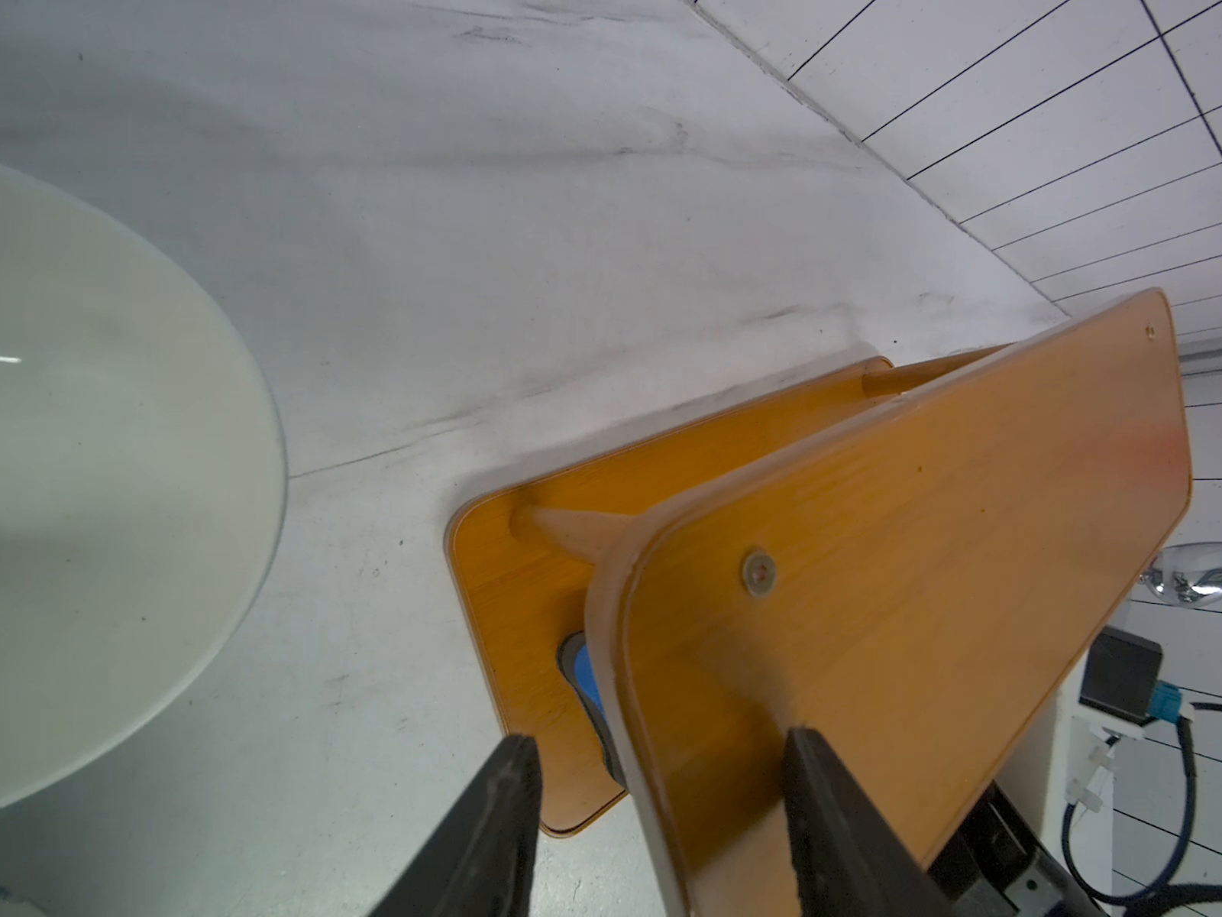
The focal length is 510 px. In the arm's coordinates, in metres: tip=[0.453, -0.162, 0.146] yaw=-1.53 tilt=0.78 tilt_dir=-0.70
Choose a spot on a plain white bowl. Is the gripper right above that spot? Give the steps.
Plain white bowl: at (88, 450)
Going straight down, the gripper lands at: (470, 624)
Offset right in the picture ≈ -0.107 m
Offset up in the picture ≈ 0.057 m
Picture right, in the arm's axes = (cos(yaw), sin(yaw)) = (cos(-1.53), sin(-1.53)) = (0.041, -0.999)
Picture up, in the arm's axes = (-sin(yaw), cos(yaw)) = (0.999, 0.041)
Move = offset right * picture right + offset up * picture up = -0.107 * (0.041, -0.999) + 0.057 * (0.999, 0.041) = (0.053, 0.109) m
Goal = tip + move = (0.453, -0.162) + (0.053, 0.109) = (0.506, -0.053) m
Length of the move = sqrt(0.053^2 + 0.109^2) = 0.121 m
Lined up (within 0.02 m)? 0.121 >= 0.02, so no
